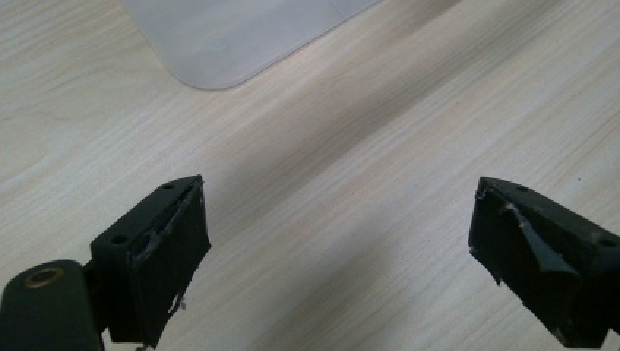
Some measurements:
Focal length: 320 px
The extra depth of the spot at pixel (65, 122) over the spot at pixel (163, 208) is 8 centimeters.
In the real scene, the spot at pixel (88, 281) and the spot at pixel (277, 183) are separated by 9 centimeters, point to point.
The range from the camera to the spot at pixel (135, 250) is 6 centimeters.
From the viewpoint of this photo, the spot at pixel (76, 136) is 15 centimeters away.
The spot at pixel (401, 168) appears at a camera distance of 15 centimeters.
